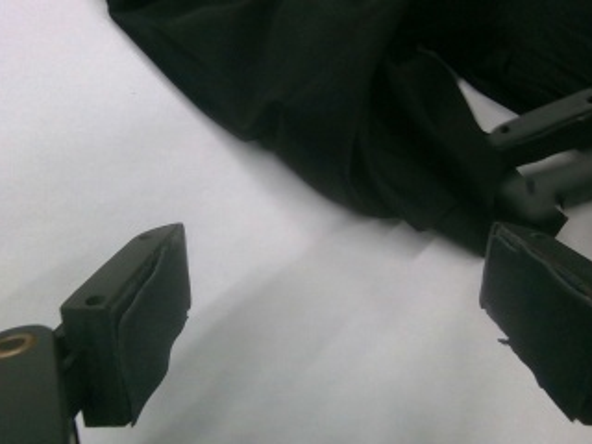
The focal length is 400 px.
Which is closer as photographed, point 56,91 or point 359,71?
point 359,71

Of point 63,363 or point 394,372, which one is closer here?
point 63,363

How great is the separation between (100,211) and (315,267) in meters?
0.078

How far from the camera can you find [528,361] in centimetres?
7.9

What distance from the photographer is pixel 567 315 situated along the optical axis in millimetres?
69

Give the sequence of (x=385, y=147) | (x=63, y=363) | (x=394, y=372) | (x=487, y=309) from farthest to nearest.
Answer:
(x=385, y=147) > (x=394, y=372) > (x=487, y=309) > (x=63, y=363)

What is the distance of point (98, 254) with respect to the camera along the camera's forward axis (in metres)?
0.134

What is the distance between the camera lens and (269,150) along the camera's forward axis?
16.7cm

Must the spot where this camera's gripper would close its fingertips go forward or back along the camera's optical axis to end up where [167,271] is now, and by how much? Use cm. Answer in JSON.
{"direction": "back", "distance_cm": 2.8}

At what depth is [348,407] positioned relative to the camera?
124mm

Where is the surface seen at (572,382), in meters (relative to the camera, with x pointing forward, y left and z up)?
(0.068, -0.047, -0.027)

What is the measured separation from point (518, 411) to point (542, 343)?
7.5 centimetres

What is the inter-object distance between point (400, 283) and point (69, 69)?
163 mm

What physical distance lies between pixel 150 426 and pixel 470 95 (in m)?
0.203

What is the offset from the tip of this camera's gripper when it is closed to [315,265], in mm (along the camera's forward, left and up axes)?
(32, 3, -8)

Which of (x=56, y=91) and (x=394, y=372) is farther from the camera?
(x=56, y=91)

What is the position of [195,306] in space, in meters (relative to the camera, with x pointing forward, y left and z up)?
(0.131, 0.033, -0.027)

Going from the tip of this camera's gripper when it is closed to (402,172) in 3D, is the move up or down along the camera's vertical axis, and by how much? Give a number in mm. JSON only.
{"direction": "up", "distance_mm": 26}

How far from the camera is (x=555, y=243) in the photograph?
83 millimetres

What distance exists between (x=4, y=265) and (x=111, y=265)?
7.5 centimetres

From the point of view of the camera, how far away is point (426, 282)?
5.90 inches

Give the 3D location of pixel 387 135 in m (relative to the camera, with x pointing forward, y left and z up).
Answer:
(0.155, -0.035, 0.033)

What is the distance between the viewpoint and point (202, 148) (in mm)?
162

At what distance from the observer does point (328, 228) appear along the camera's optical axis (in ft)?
0.505

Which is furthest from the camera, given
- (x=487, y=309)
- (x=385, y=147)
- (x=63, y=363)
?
(x=385, y=147)

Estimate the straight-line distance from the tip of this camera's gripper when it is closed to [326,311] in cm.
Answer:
3.4

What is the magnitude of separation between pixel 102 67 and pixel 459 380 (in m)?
0.188
